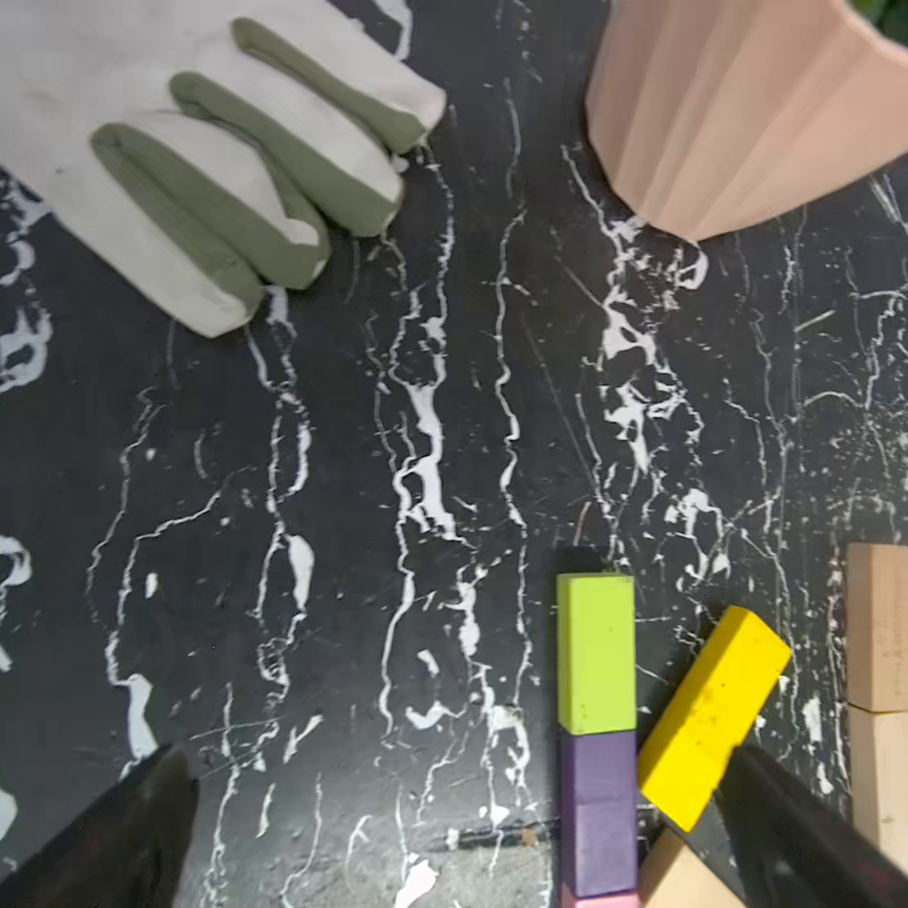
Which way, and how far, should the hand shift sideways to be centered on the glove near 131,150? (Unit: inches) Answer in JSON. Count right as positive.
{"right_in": -5.0}
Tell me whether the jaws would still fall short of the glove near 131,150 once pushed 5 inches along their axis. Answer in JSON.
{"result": true}
